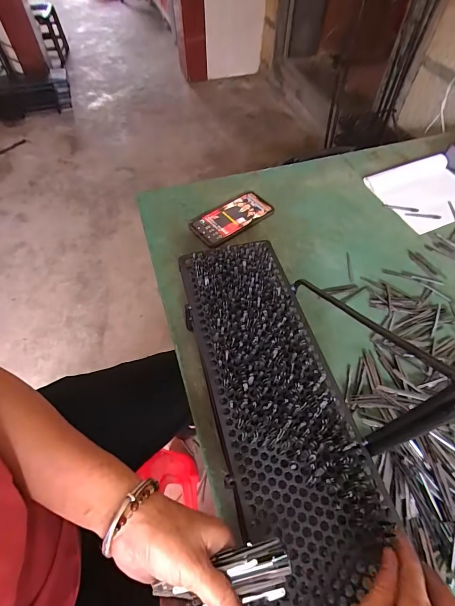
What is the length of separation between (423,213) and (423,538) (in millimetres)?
563

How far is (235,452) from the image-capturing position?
33.3cm

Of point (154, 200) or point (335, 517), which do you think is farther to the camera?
point (154, 200)

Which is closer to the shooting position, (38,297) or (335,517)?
(335,517)

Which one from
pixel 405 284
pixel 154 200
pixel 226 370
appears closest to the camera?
pixel 226 370

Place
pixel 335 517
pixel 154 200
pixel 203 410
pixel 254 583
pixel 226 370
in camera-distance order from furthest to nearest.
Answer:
pixel 154 200 → pixel 203 410 → pixel 226 370 → pixel 335 517 → pixel 254 583

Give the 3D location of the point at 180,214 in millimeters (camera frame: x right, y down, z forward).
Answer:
(-93, -176, 639)

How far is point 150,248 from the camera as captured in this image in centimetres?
58.3

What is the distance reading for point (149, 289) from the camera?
1286mm

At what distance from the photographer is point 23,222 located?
158.6 centimetres

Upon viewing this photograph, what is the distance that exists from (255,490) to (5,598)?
20.2 centimetres

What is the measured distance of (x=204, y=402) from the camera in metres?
0.43

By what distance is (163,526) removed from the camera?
0.24 metres

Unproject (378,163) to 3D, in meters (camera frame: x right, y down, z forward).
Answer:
(0.356, -0.327, 0.754)

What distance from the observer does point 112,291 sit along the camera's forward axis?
1.29 meters

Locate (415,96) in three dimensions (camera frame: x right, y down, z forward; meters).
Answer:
(0.717, -0.788, 1.222)

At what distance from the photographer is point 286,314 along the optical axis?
414 millimetres

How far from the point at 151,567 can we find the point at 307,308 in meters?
0.39

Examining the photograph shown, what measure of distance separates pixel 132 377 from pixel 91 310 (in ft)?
2.63

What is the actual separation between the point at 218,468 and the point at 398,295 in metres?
0.39

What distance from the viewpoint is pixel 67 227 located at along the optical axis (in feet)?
5.02

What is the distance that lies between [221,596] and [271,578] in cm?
4.8

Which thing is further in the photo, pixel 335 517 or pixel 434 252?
pixel 434 252
